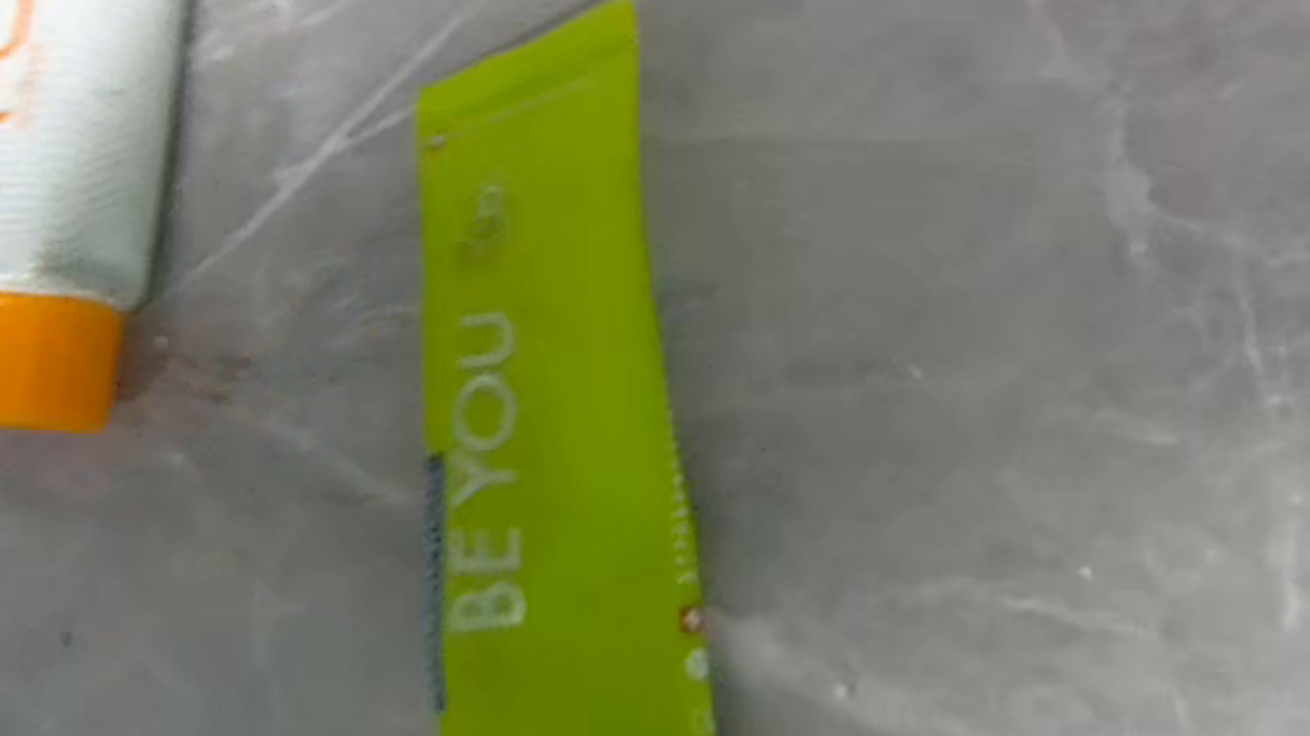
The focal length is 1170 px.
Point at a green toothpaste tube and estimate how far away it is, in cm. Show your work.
Location: (563, 534)
Edges: (431, 646), (700, 620)
Span in the image = sqrt((700 - 431)**2 + (646 - 620)**2) = 270 px
True span ~ 3.5 cm
Distance from the camera = focal length * true span / span in the image = 1170 * 3.5 / 270 = 15.2 cm
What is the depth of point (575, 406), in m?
0.155
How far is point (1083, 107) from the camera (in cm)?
15.7
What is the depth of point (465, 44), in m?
0.187
